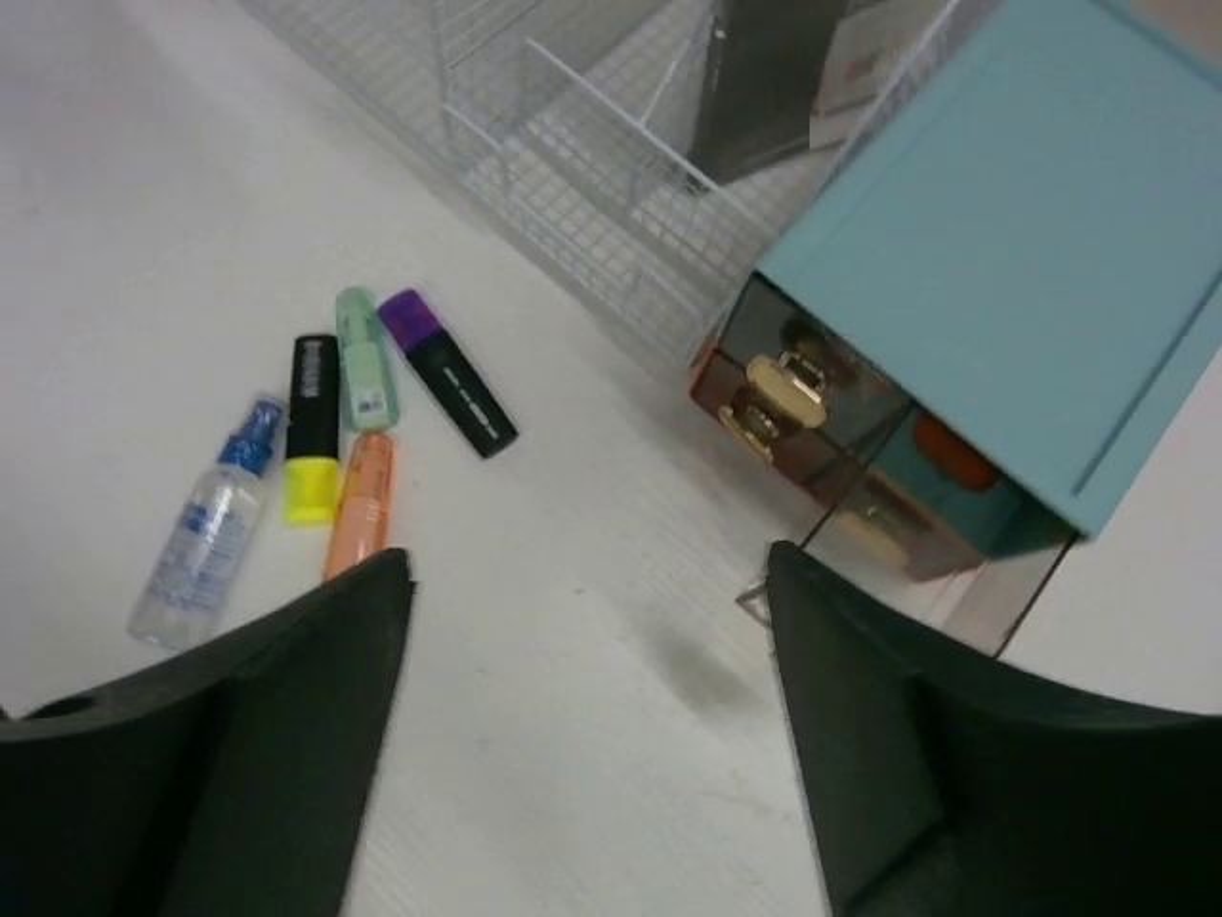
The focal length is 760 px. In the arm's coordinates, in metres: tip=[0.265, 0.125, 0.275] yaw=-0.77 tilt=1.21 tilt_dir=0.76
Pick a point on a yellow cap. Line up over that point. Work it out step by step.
Yellow cap: at (312, 478)
Where the gripper would land: (551, 661)
Offset right in the picture: about -0.125 m
Offset up in the picture: about 0.089 m
Picture right, in the arm's axes = (cos(yaw), sin(yaw)) = (cos(-0.77), sin(-0.77)) = (0.718, -0.696)
Picture up, in the arm's axes = (-sin(yaw), cos(yaw)) = (0.696, 0.718)
Move = offset right * picture right + offset up * picture up = -0.125 * (0.718, -0.696) + 0.089 * (0.696, 0.718) = (-0.028, 0.151) m
Goal = tip + move = (0.265, 0.125) + (-0.028, 0.151) = (0.237, 0.276) m
Distance to move = sqrt((-0.028)^2 + 0.151^2) = 0.154 m
Lined up before the move (within 0.02 m)? 0.154 >= 0.02, so no
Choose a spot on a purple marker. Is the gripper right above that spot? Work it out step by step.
Purple marker: at (405, 314)
Where the gripper would land: (551, 661)
Offset right in the picture: about -0.084 m
Offset up in the picture: about 0.183 m
Picture right, in the arm's axes = (cos(yaw), sin(yaw)) = (cos(-0.77), sin(-0.77)) = (0.718, -0.696)
Picture up, in the arm's axes = (-sin(yaw), cos(yaw)) = (0.696, 0.718)
Move = offset right * picture right + offset up * picture up = -0.084 * (0.718, -0.696) + 0.183 * (0.696, 0.718) = (0.067, 0.190) m
Goal = tip + move = (0.265, 0.125) + (0.067, 0.190) = (0.332, 0.315) m
Distance to move = sqrt(0.067^2 + 0.190^2) = 0.201 m
Lined up (within 0.02 m)? 0.201 >= 0.02, so no
